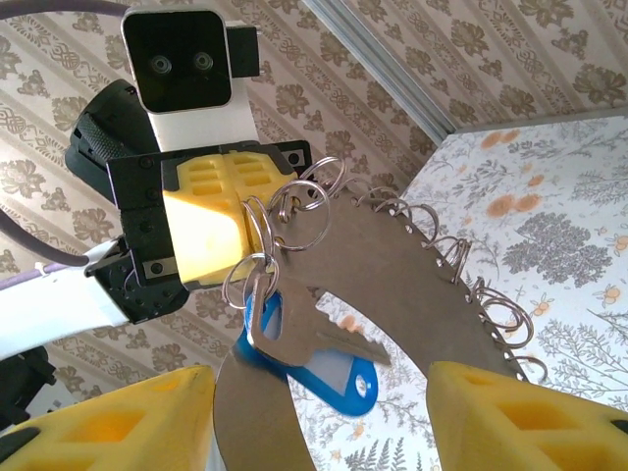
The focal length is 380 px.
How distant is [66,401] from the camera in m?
0.41

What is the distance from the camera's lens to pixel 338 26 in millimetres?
747

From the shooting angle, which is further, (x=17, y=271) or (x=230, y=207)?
(x=17, y=271)

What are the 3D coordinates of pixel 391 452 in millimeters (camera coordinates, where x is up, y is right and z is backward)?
(-241, 82, -421)

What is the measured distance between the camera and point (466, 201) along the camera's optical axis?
23.88 inches

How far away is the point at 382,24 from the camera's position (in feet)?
2.32

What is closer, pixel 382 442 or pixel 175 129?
pixel 175 129

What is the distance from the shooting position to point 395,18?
66.6 centimetres

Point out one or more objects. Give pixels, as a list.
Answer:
- keyring (392, 260)

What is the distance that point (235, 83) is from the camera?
0.18 meters

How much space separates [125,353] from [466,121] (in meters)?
0.84

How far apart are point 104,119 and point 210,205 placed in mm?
154

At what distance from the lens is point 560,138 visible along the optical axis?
0.53 metres

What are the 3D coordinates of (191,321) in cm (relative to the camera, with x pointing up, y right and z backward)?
(-17.7, -25.7, -78.7)

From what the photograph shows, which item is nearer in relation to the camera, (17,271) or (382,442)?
(382,442)

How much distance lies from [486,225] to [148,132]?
17.92 inches

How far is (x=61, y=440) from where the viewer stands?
61mm

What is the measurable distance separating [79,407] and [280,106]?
74.8 centimetres
